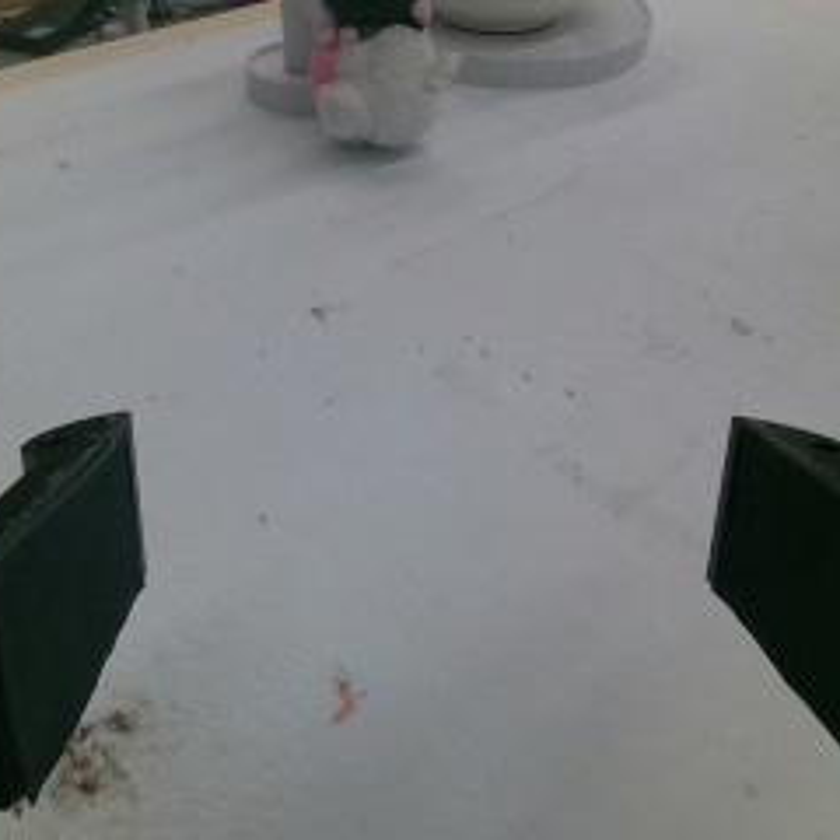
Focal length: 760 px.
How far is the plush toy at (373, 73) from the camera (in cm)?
32.0
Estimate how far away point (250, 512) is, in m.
0.205
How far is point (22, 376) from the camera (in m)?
0.240
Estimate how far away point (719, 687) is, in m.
0.173
